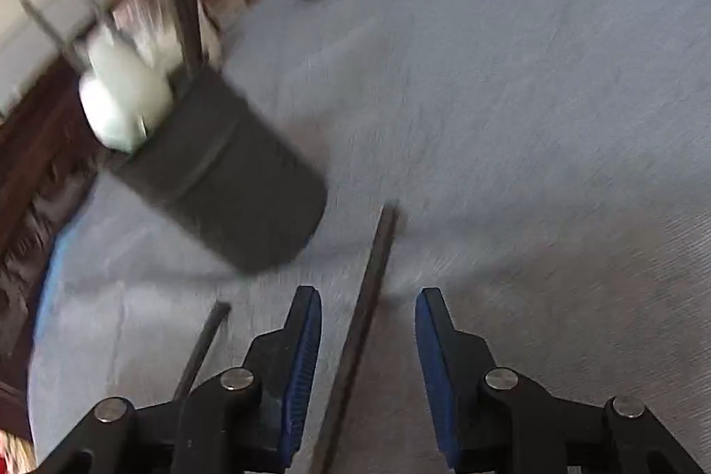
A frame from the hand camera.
**Suppose the image were accidentally flipped top-to-bottom. On which side of centre would the grey cloth near x=639, y=146 then be, left or right?**
right

**Which way should the dark utensil holder near x=212, y=168 slide to get farther from the centre of the photo, right or left?**
left

**If the camera pans steadily, which direction, left or right, keeps the grey cloth near x=639, y=146 in view the longest?**
right

